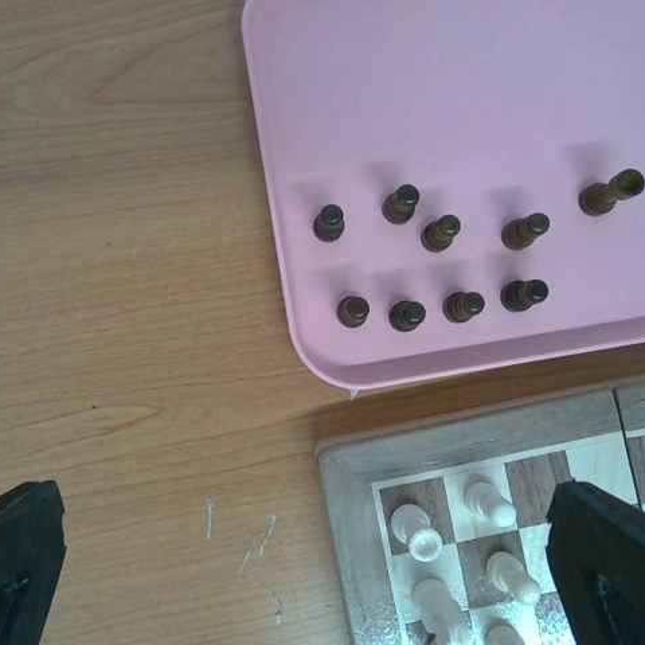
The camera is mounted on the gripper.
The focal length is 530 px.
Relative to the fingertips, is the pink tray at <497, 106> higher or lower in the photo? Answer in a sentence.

The pink tray at <497, 106> is higher in the photo.

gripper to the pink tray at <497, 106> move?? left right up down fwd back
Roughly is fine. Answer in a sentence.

Move 10 cm to the right, 6 cm up and 23 cm forward.

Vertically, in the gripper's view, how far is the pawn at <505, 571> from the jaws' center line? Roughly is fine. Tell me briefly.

Approximately 12 cm down.

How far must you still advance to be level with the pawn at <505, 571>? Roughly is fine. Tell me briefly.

9 cm forward.

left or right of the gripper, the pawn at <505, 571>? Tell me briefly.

Right!

